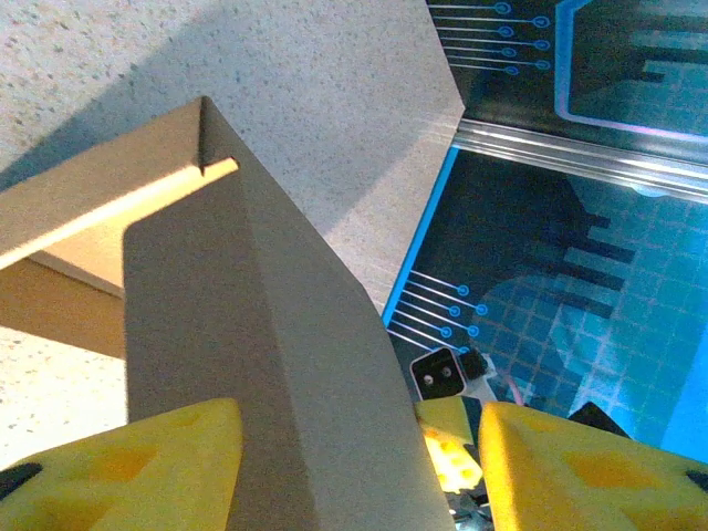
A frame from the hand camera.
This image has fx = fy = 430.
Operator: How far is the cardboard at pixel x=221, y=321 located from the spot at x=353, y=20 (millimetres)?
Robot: 351
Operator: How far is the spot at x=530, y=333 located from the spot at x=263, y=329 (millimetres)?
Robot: 609
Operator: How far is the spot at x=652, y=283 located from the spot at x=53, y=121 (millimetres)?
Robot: 694
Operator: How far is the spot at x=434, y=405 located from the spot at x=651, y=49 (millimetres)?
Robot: 417
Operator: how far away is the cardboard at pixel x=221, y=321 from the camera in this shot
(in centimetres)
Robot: 13.1
